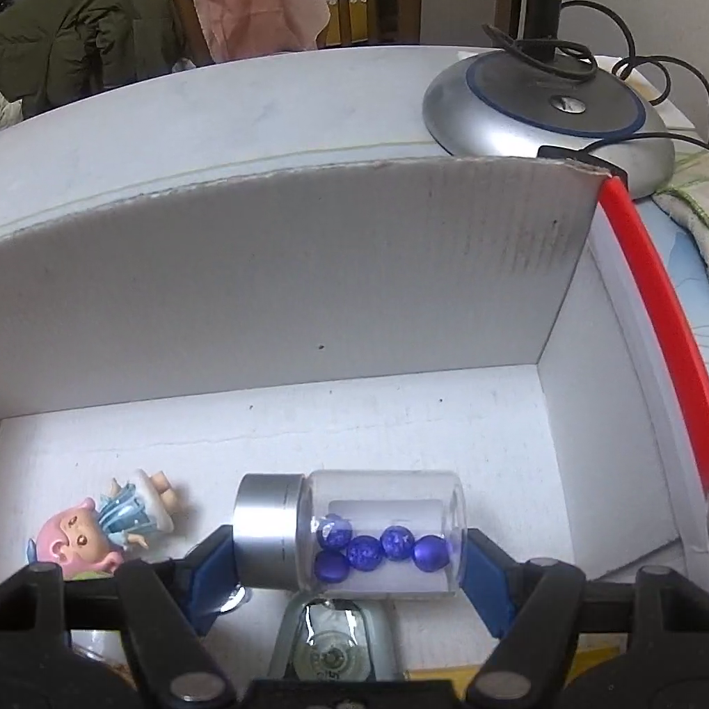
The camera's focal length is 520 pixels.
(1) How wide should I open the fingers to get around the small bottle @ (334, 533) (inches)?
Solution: 1.4
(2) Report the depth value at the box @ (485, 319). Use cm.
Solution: 19.2
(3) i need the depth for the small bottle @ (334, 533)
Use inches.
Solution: 5.3
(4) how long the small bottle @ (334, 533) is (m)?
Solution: 0.060
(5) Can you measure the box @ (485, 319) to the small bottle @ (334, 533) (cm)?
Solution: 10.5
